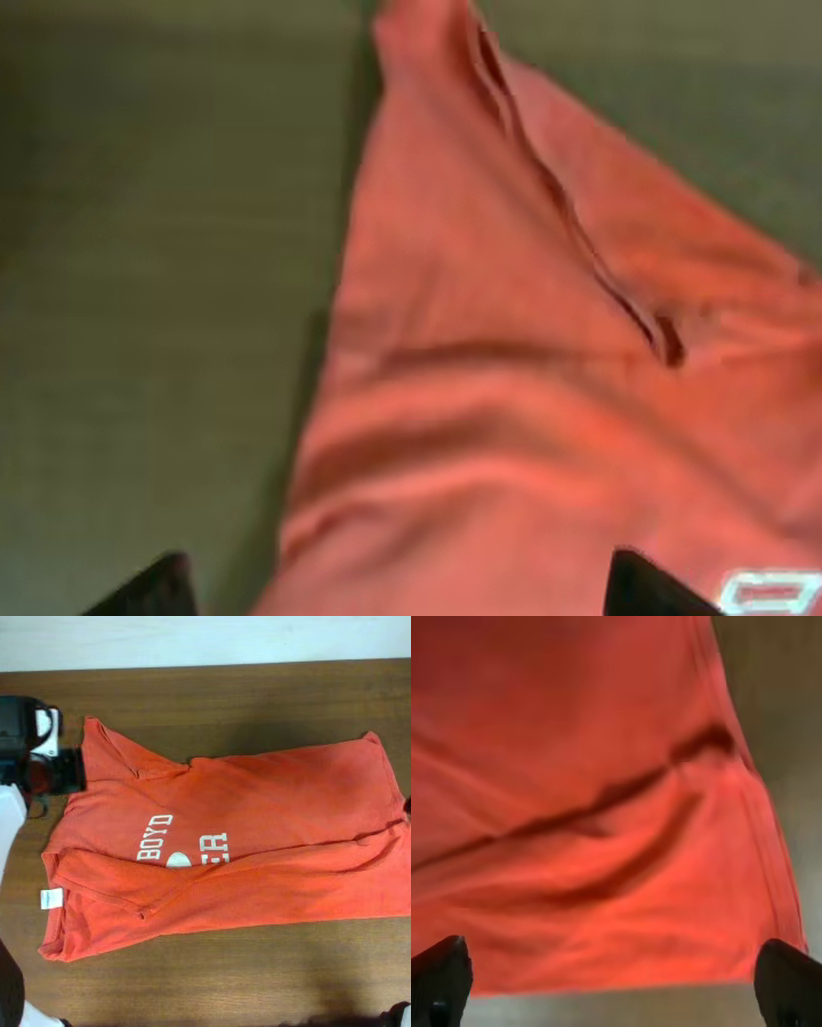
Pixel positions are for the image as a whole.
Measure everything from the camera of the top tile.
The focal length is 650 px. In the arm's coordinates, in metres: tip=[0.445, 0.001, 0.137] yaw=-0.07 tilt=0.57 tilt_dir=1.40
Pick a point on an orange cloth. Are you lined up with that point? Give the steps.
Orange cloth: at (565, 396)
Spot straight below the gripper: (380, 489)
Gap right in the image ≈ 0.071 m
Gap up in the image ≈ 0.035 m
Image right, in the arm's axes = (cos(yaw), sin(yaw)) = (cos(-0.07), sin(-0.07)) = (0.998, -0.070)
Image up, in the arm's axes = (-sin(yaw), cos(yaw)) = (0.070, 0.998)
Move = gap right × image right + gap up × image up = 0.071 × (0.998, -0.070) + 0.035 × (0.070, 0.998) = (0.073, 0.030) m
Target = tip + move = (0.445, 0.001) + (0.073, 0.030) = (0.518, 0.031) m
Length of the move = √(0.073² + 0.030²) = 0.079 m
Lined up (within 0.02 m)? 0.079 ≥ 0.02, so no
